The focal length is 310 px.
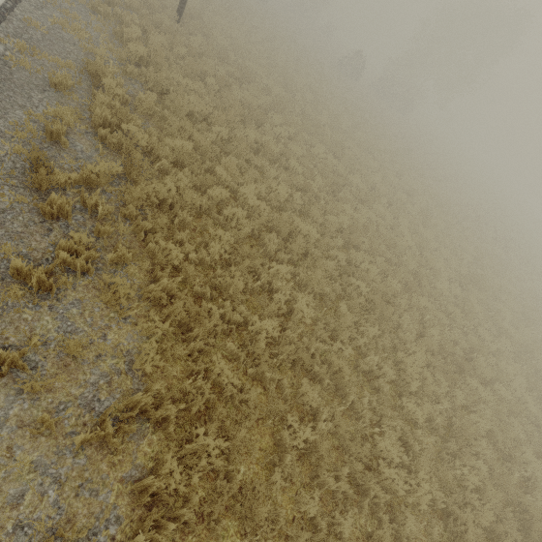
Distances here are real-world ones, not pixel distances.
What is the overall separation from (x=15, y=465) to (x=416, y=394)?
7.25 metres

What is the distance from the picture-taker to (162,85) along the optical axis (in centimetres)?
945

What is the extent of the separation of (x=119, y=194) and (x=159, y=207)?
805 millimetres

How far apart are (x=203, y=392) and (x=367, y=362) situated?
3.85m

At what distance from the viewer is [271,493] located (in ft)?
15.2

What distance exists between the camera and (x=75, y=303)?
14.8ft

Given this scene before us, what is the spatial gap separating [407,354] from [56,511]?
22.8ft

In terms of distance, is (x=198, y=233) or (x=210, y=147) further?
(x=210, y=147)

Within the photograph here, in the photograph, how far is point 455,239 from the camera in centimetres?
1640

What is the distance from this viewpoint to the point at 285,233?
7.93 m

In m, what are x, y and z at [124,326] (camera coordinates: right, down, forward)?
(-2.20, 0.82, 4.73)

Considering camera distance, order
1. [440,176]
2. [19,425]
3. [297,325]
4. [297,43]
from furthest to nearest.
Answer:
[297,43]
[440,176]
[297,325]
[19,425]

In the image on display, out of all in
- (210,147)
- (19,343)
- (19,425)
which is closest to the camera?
(19,425)

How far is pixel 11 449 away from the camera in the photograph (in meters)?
3.34

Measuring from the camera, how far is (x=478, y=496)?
649 centimetres

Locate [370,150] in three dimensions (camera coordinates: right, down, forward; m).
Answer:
(6.14, -7.48, 18.72)

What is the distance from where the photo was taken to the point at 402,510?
5.29 m

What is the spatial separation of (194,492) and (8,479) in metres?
2.02

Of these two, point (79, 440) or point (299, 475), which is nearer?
point (79, 440)

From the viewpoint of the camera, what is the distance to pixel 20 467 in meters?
3.26

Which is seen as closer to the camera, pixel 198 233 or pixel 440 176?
pixel 198 233

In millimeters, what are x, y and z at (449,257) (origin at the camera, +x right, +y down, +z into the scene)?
(8214, -636, 14119)
